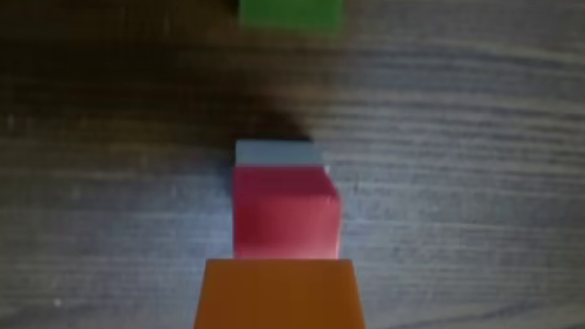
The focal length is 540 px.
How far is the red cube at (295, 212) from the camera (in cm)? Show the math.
Actual size ~ 2.4 cm
Endpoints: (234, 212), (340, 212)
Size in pixels = 340 - 234 = 106 px
Distance = focal length * actual size / size in pixels = 540 * 2.4 / 106 = 12.2 cm
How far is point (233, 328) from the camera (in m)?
0.085
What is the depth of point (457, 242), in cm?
19.3
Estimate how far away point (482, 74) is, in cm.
17.2
